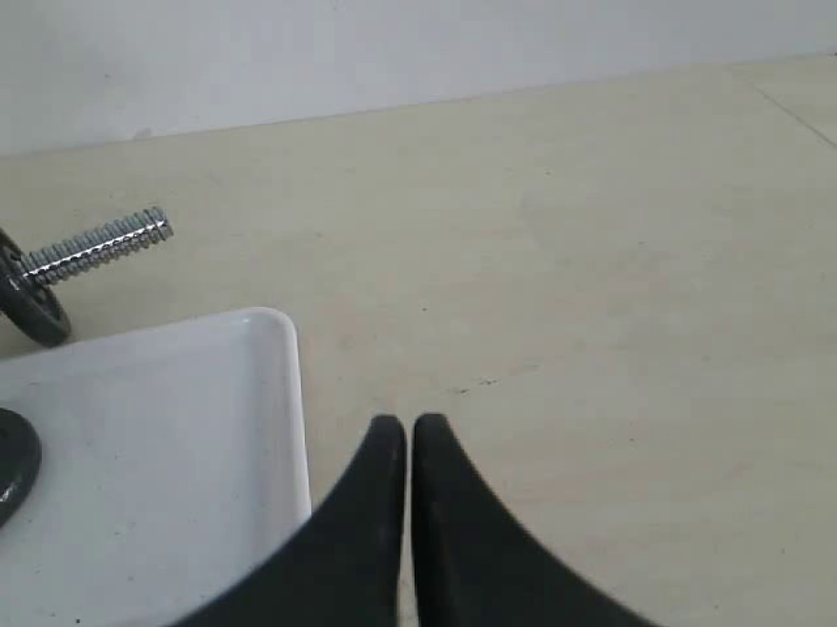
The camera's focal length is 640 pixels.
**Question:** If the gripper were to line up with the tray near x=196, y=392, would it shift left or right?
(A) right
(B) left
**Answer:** (B) left

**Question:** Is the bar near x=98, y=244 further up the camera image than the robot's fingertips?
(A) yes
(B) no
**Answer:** (A) yes

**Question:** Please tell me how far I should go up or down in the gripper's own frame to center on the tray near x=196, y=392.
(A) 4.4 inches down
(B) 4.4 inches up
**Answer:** (A) 4.4 inches down

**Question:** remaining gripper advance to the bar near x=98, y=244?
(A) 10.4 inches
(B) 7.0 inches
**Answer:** (A) 10.4 inches

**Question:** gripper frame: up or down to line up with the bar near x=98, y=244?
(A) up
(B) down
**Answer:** (B) down

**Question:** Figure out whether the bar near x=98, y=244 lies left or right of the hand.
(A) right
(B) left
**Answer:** (B) left

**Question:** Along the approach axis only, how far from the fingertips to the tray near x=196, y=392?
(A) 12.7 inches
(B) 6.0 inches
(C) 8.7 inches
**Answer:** (C) 8.7 inches

